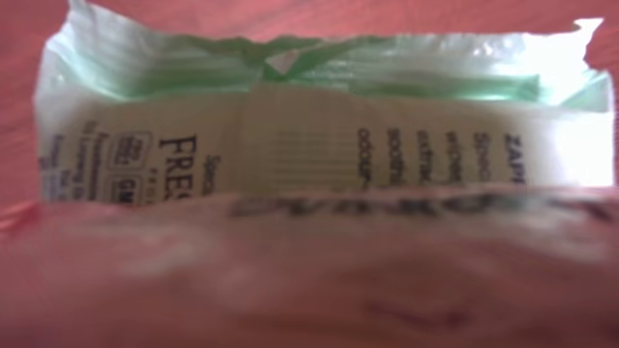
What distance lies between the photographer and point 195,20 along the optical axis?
25.6 centimetres

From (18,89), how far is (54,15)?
6.3 centimetres

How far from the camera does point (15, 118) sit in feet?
0.792

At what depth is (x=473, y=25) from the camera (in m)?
0.295

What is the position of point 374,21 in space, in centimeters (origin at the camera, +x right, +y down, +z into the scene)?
(5.7, -13.7, 28.0)

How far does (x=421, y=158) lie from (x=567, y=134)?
0.066m

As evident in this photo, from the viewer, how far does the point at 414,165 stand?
4.80 inches

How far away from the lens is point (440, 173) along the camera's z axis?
0.400 feet

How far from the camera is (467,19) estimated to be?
0.963 ft

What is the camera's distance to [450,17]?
29.1 centimetres

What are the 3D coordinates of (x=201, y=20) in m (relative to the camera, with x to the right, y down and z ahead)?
(-0.090, -0.127, 0.257)

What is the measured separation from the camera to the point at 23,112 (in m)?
0.242

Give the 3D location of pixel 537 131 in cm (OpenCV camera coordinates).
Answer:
(9.4, -1.8, 12.9)

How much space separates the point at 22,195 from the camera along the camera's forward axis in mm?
246

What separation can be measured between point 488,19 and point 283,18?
196 millimetres
